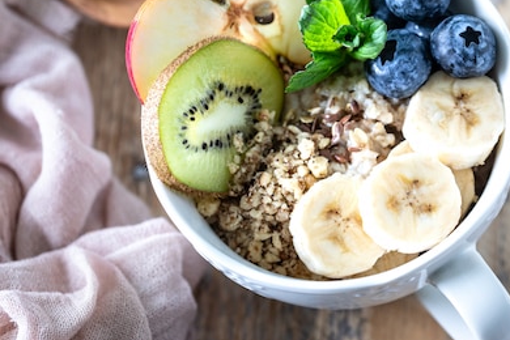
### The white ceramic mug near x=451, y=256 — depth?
437 mm

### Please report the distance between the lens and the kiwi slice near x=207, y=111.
442 mm

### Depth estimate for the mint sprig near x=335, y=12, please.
443 mm

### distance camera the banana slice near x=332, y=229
437 mm

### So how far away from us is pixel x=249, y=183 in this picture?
453 mm

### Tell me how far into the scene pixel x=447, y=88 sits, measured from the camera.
454 mm

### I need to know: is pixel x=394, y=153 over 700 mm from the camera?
no

